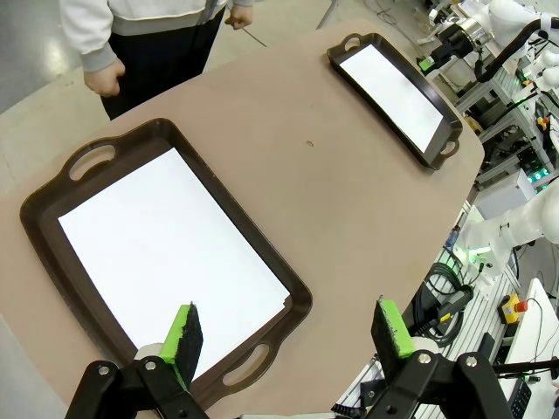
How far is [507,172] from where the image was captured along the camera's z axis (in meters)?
2.13

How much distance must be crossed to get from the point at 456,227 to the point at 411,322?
1.203 feet

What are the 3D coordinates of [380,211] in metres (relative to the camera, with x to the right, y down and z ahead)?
(0.192, -0.021, 0.612)

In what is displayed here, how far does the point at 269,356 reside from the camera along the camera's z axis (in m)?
0.42

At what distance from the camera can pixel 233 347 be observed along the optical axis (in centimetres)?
42.5

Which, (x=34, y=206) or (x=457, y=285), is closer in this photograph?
(x=34, y=206)

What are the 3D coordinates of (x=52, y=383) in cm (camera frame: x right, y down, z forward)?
(-32.0, 22.4, 30.8)

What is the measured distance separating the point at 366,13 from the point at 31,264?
3.54 m

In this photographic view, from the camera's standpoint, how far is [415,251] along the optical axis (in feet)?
2.03

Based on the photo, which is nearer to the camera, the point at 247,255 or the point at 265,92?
the point at 247,255

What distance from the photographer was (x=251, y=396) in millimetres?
414

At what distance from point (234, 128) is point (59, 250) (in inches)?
14.09

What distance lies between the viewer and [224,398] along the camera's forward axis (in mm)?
400

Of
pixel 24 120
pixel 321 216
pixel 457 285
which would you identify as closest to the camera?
pixel 321 216

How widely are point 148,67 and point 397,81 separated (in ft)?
2.14

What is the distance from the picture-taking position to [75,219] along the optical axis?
394 millimetres

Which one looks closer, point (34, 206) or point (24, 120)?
point (34, 206)

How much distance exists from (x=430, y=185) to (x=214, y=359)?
1.999 ft

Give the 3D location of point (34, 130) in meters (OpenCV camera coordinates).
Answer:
(-1.319, -0.482, 1.236)

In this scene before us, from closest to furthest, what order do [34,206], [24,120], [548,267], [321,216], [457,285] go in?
[34,206], [321,216], [457,285], [24,120], [548,267]

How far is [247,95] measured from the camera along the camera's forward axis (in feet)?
1.90

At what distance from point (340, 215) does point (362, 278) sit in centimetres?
12.2

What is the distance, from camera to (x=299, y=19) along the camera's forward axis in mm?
2208
